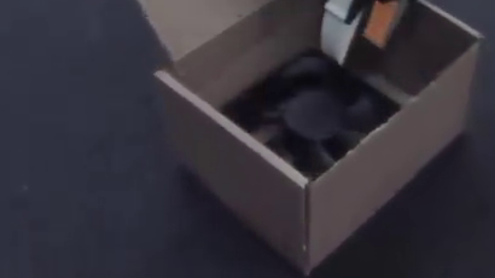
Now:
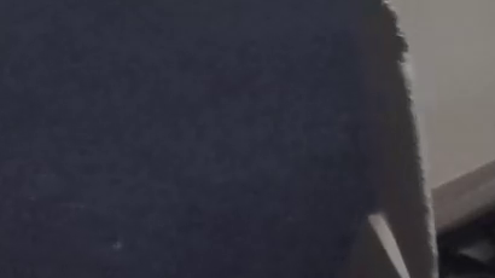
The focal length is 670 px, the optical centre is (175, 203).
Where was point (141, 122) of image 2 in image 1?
[22, 112]
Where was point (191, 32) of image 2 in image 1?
[44, 50]
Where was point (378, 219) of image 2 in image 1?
[164, 74]
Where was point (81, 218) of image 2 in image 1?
out of view
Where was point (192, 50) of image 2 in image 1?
[47, 60]
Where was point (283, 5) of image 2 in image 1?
[104, 13]
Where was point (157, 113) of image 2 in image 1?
[31, 103]
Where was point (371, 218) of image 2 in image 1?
[158, 75]
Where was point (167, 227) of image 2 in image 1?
[52, 165]
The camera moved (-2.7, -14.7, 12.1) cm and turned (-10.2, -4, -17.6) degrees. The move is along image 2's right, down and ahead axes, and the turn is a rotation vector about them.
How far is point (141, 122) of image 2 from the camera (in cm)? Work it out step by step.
Match in image 1: (22, 112)
Lens distortion: too large to triangulate
Depth by eye: about 39.0 cm
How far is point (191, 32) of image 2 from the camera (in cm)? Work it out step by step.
Match in image 1: (44, 50)
Lens distortion: too large to triangulate
Depth by eye: about 42.2 cm
